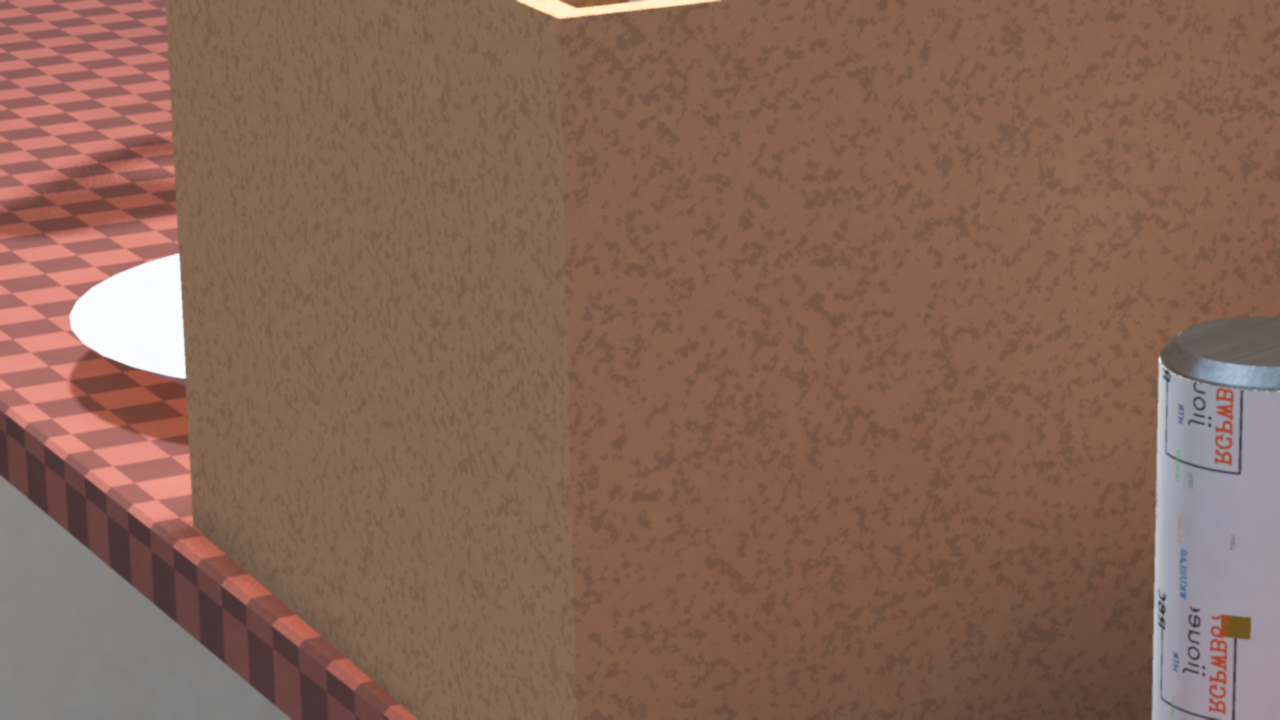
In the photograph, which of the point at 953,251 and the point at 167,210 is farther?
the point at 167,210

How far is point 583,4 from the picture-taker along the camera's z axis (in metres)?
1.291

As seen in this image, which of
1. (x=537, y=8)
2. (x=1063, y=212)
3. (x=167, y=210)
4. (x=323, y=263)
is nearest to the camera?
(x=537, y=8)

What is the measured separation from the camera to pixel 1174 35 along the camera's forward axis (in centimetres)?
104.2

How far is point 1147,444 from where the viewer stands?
3.513ft

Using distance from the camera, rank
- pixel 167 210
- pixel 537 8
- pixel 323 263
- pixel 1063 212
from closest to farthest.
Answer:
pixel 537 8
pixel 1063 212
pixel 323 263
pixel 167 210

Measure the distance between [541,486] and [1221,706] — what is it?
18.0 cm

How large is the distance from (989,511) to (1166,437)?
0.076 meters

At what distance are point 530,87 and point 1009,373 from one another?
155 millimetres

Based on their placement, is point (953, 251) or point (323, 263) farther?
point (323, 263)

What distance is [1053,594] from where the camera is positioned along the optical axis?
1070mm

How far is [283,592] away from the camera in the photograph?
1.213 m

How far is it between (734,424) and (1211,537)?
124 mm

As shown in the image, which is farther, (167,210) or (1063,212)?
(167,210)

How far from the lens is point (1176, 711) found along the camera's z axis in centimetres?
100.5

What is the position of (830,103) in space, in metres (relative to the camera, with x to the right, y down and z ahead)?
(0.048, -0.064, 1.002)

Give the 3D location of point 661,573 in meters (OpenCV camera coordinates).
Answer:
(0.005, 0.054, 1.015)

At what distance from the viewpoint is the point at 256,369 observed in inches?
47.53

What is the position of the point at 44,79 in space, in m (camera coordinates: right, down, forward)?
(-0.289, -0.136, 1.936)

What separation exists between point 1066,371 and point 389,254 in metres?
0.188

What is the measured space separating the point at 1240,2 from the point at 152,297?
1.835 feet

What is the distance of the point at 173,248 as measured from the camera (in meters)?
1.624

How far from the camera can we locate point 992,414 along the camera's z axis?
3.435 ft
